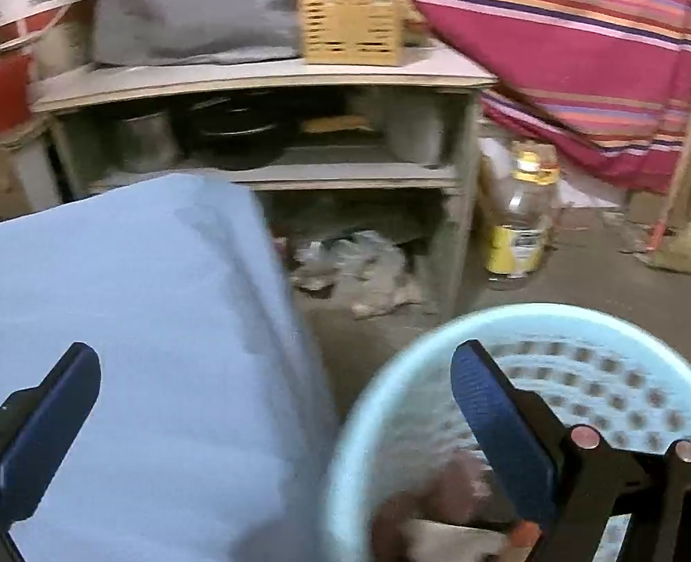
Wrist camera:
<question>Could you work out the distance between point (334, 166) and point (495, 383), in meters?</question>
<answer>0.700m</answer>
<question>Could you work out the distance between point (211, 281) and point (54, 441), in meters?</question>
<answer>0.240m</answer>
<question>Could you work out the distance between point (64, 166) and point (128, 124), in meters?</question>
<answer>0.149m</answer>
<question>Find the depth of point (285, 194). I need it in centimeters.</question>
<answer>94.7cm</answer>
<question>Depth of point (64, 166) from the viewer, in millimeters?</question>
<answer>646mm</answer>
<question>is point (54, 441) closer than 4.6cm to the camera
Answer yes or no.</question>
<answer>no</answer>
